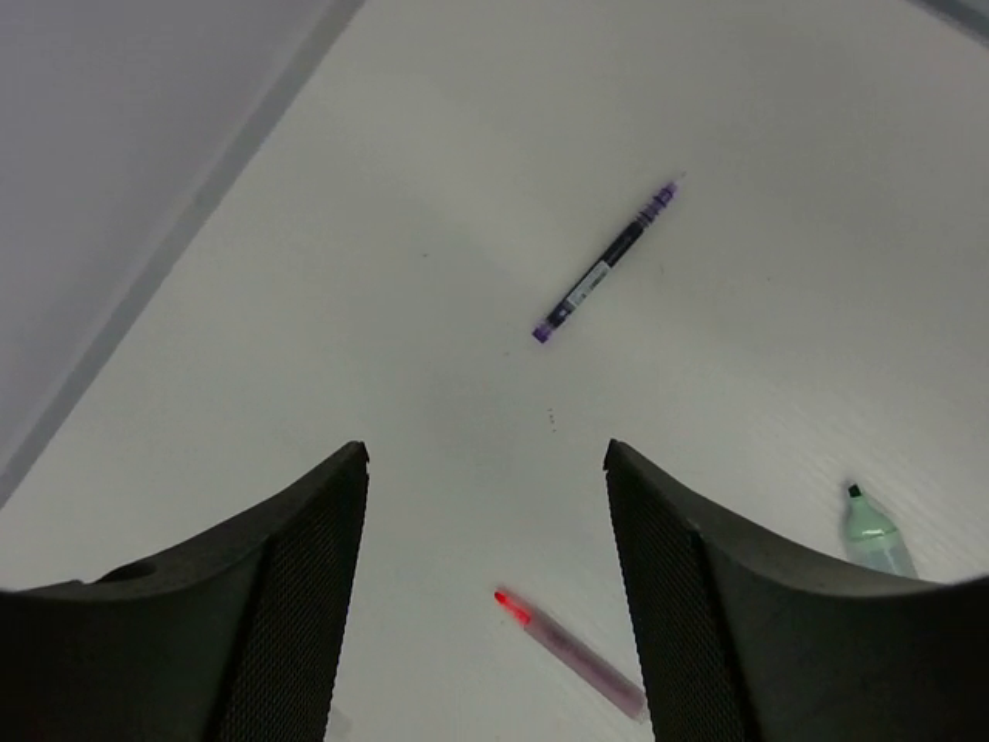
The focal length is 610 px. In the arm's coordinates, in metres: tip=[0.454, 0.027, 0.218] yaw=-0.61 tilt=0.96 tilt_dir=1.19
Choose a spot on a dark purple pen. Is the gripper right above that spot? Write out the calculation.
Dark purple pen: pixel (629, 235)
Where the gripper would land: (598, 427)
Error right in the picture ≈ 0.020 m
Error up in the picture ≈ 0.107 m
Picture right, in the arm's axes = (cos(yaw), sin(yaw)) = (cos(-0.61), sin(-0.61)) = (0.820, -0.573)
Picture up, in the arm's axes = (-sin(yaw), cos(yaw)) = (0.573, 0.820)
Move = error right × picture right + error up × picture up = 0.020 × (0.820, -0.573) + 0.107 × (0.573, 0.820) = (0.078, 0.076) m
Target = tip + move = (0.454, 0.027) + (0.078, 0.076) = (0.532, 0.103) m
Distance to move = √(0.078² + 0.076²) = 0.109 m
Lined up (within 0.02 m)? 0.109 ≥ 0.02, so no
